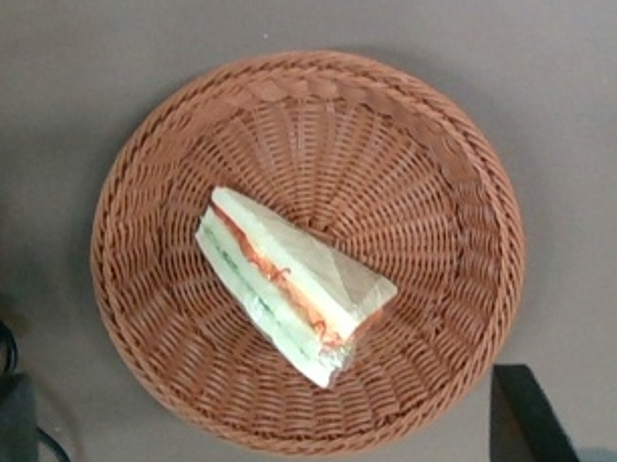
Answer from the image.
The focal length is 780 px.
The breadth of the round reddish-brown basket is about 292 millimeters.
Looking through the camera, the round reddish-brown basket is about 556 millimeters away.
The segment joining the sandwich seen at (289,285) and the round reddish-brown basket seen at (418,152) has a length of 135 millimeters.
